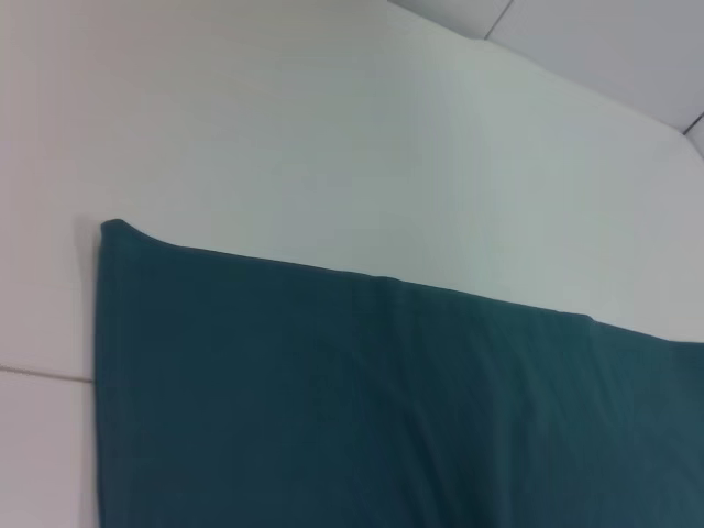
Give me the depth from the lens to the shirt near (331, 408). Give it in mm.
352mm
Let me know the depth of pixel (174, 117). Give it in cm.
44.9cm
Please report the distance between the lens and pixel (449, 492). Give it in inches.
13.9in
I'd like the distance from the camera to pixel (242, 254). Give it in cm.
39.5cm
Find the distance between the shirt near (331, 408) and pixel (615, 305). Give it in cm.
32.8cm
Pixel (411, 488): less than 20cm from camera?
no
